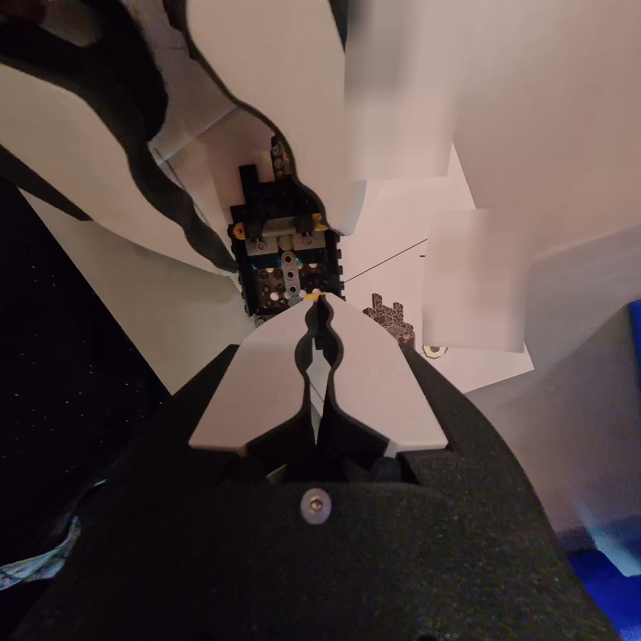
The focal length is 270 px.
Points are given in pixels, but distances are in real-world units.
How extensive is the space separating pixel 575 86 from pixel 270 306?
168 millimetres

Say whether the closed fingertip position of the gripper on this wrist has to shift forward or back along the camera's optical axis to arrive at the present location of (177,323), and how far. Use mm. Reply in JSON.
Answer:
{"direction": "forward", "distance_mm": 25}

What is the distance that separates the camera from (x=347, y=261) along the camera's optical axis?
0.144 m

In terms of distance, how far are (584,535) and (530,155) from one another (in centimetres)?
26.5

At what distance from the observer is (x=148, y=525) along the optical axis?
0.047 meters

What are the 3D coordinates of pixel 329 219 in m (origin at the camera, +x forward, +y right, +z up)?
(0.099, 0.003, 0.037)

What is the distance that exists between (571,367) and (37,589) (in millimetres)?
387

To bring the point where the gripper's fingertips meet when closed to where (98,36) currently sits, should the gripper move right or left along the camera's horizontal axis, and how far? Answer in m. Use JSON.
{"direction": "left", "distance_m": 0.055}

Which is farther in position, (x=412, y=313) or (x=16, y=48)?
(x=412, y=313)

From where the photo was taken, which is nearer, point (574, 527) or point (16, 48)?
point (16, 48)

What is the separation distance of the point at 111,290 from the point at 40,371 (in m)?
0.081

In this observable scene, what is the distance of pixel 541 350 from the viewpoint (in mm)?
154

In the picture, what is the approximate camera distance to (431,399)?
75mm

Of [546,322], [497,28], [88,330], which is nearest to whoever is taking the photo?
[497,28]

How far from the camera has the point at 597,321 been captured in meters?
0.146

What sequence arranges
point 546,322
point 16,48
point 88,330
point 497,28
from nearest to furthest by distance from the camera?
point 16,48
point 497,28
point 546,322
point 88,330

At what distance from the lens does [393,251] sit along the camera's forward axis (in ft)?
0.463

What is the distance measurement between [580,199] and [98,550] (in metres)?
0.206

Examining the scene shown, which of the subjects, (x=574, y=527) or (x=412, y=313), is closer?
(x=412, y=313)

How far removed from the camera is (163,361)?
0.179 m

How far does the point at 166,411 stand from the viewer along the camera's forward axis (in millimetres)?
72

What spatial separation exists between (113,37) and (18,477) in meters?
0.282

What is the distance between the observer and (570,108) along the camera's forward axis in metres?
0.116

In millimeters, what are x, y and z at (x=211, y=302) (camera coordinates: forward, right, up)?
(162, -66, 11)

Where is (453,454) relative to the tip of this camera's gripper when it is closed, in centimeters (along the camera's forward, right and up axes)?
(-8.2, 3.2, -4.1)

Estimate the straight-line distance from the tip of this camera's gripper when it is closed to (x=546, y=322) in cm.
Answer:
12.6

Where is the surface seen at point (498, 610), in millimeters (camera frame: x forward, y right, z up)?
(38, 26, -41)
